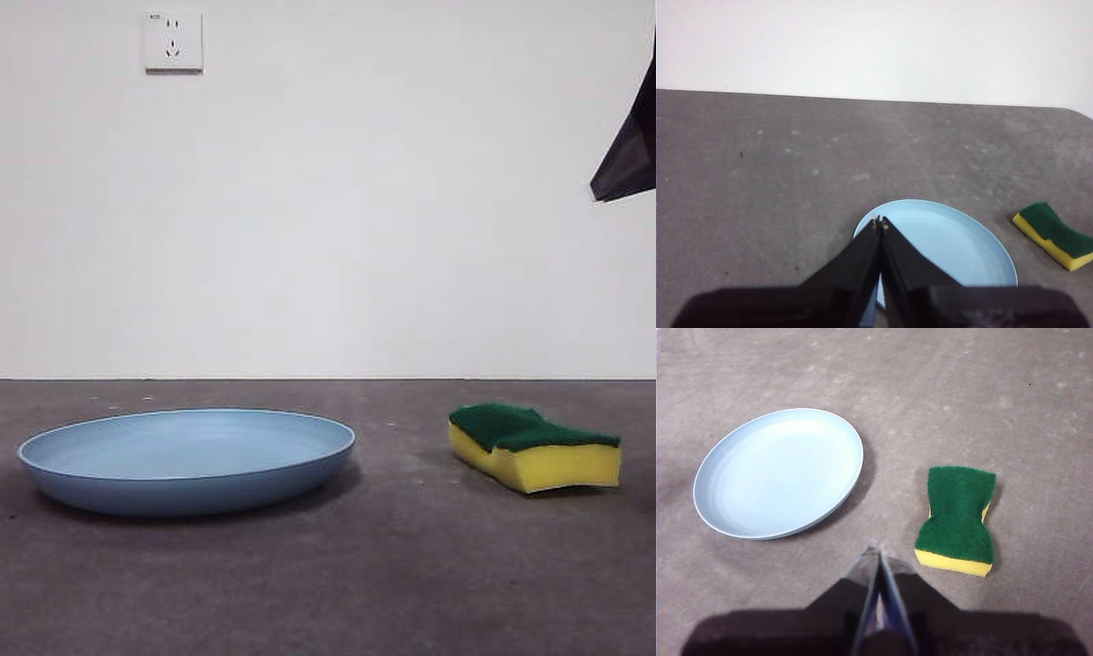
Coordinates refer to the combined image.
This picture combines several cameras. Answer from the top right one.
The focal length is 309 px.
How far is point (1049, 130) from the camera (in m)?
0.881
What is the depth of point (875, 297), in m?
0.114
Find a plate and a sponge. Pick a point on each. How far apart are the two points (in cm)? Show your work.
Plate: at (950, 239), depth ~ 43.6 cm
Sponge: at (1055, 234), depth ~ 44.3 cm
Difference in the image plane ~ 15.1 cm
Depth difference = 44.3 - 43.6 = 0.7 cm
Straight-line distance = sqrt(difference in the image plane**2 + depth difference**2) = sqrt(15.1**2 + 0.7**2) = 15.1 cm
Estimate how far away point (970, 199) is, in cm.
53.6
